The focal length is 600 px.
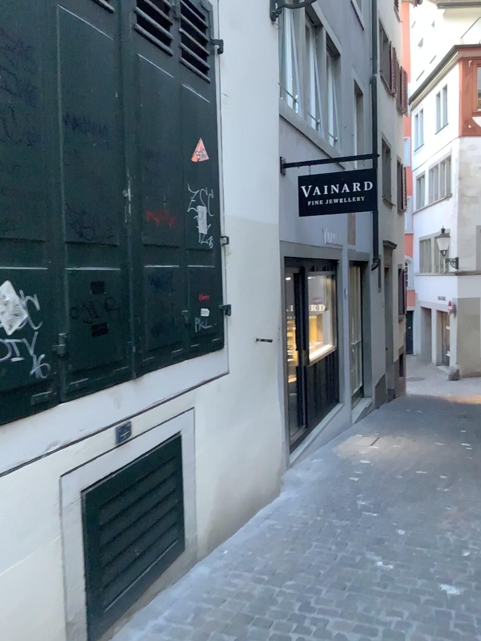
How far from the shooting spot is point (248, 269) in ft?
13.3

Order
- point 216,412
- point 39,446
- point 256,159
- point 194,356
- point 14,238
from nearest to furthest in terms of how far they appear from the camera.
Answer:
point 14,238
point 39,446
point 194,356
point 216,412
point 256,159

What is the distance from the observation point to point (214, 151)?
3.57 m

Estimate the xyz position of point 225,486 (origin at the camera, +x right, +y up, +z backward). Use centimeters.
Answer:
(-10, -104, -378)

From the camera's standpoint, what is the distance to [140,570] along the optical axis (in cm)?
278

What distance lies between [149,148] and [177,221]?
43 cm

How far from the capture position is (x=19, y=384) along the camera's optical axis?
1.99m

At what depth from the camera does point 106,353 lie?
8.21 feet

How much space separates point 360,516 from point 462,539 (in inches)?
27.4

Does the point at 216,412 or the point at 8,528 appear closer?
the point at 8,528

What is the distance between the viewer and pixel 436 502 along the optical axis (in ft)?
15.3

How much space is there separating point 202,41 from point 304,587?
301 centimetres

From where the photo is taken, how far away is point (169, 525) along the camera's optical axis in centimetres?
307

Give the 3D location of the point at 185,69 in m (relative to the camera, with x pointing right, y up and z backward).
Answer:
(-0.29, 1.33, -3.18)

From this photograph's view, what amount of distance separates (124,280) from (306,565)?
6.38 feet

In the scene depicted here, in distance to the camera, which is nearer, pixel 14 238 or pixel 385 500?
pixel 14 238

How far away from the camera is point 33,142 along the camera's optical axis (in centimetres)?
202

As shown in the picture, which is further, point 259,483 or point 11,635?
point 259,483

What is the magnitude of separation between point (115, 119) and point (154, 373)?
1166 mm

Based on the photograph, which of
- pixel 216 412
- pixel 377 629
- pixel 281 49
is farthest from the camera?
pixel 281 49

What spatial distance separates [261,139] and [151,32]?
1581mm

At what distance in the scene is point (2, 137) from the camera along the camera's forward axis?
1875 mm

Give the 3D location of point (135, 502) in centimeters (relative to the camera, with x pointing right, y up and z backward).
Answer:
(-48, -83, -274)
